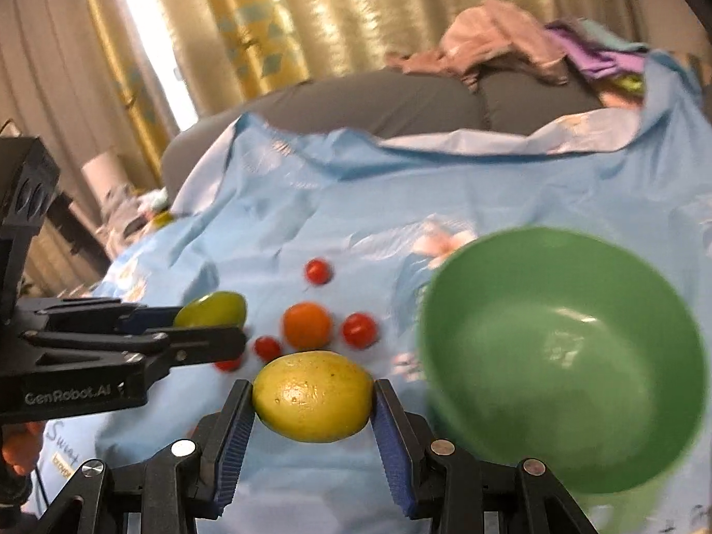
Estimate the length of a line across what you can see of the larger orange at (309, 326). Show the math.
Physical size ≈ 4.3 cm
Opposite edges: (282, 326), (332, 326)
Size in pixels = 332 - 282 = 50 px
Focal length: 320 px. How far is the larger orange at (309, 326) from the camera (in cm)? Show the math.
Depth = focal length · physical size / size in pixels = 320 · 4.3 / 50 = 27.5 cm
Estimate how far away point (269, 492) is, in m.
0.165
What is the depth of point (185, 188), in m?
0.674
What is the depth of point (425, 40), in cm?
66.9
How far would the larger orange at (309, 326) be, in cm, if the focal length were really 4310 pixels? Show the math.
Depth = focal length · physical size / size in pixels = 4310 · 4.3 / 50 = 370.7 cm
